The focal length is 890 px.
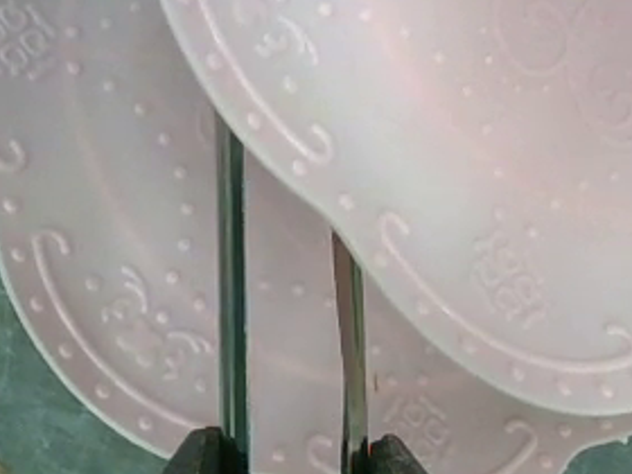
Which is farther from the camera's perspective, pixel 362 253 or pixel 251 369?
pixel 251 369

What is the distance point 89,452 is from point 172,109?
93 mm

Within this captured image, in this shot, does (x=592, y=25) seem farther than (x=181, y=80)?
No

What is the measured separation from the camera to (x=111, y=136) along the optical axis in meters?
0.234

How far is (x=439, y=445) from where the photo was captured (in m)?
0.245

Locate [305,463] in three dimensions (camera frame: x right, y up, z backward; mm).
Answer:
(-3, -59, -224)

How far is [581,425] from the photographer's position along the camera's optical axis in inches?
10.14

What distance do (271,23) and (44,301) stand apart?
100 millimetres

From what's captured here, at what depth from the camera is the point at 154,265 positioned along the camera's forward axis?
9.05 inches

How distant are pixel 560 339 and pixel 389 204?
0.038 m

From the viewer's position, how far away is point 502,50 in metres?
0.164

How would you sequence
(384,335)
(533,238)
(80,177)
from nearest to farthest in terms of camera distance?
(533,238)
(80,177)
(384,335)

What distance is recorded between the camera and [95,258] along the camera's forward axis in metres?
0.221

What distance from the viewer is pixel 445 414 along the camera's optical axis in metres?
0.250

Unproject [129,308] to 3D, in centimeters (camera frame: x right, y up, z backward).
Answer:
(-4.7, -1.8, -22.1)

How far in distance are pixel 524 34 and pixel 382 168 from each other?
4.3 cm

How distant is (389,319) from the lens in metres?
0.254

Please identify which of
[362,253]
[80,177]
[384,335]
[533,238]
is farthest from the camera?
[384,335]

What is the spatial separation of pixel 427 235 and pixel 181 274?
0.103 metres

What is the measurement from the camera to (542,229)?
0.527 ft

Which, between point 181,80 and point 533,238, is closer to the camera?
point 533,238

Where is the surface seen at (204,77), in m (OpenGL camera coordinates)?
(-0.016, 0.022, -0.127)
